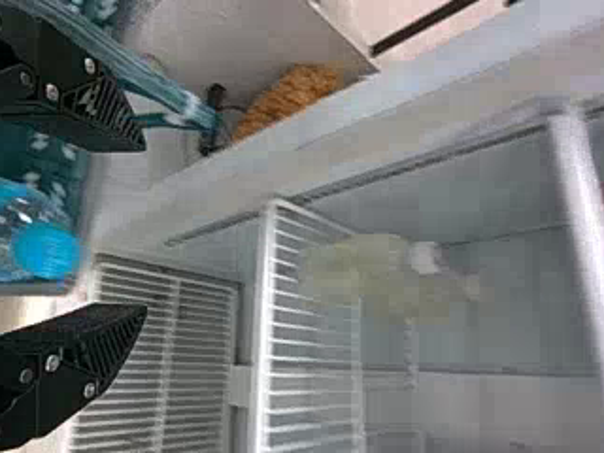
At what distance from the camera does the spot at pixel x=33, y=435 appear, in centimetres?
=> Somewhere near 11.0 centimetres.
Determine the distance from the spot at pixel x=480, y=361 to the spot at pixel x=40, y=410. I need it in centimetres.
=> 61.0 centimetres or so.
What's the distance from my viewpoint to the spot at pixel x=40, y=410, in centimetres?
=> Somewhere near 11.2 centimetres.
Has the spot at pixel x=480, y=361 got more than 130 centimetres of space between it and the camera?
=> no
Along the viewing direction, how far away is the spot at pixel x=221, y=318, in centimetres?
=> About 90.2 centimetres from the camera.
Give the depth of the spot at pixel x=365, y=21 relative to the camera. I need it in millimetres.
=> Approximately 1303 millimetres.
